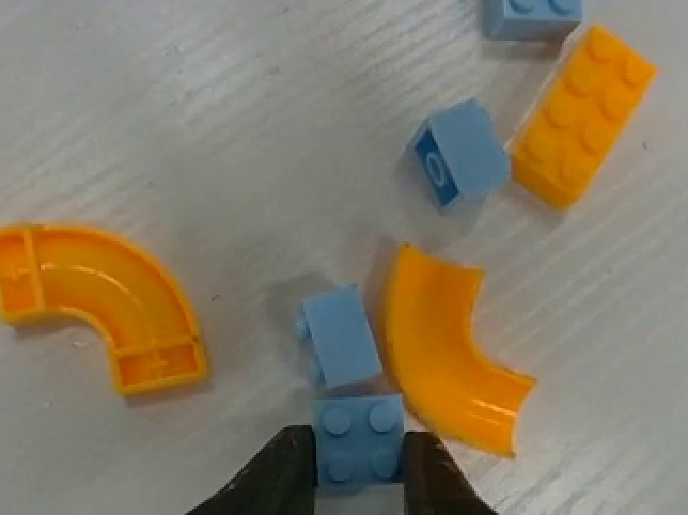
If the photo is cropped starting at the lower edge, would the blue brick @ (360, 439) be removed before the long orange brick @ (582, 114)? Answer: yes
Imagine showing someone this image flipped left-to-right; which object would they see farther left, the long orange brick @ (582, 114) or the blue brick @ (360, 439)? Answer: the long orange brick
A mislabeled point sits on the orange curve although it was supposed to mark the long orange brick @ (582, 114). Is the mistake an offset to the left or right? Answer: left
